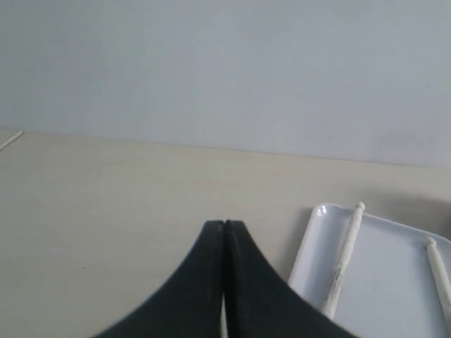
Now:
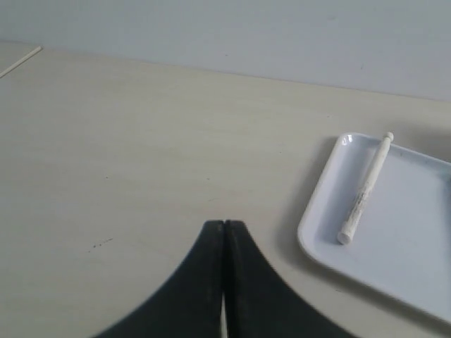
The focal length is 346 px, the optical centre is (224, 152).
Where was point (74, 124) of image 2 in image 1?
[52, 211]
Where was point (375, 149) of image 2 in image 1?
[349, 220]
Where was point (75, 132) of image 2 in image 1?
[53, 218]
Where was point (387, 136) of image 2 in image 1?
[359, 206]
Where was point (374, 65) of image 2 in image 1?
[341, 136]
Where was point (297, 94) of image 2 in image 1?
[272, 166]
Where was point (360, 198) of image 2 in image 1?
[337, 274]
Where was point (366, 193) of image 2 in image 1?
[343, 269]
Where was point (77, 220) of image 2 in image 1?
[51, 317]
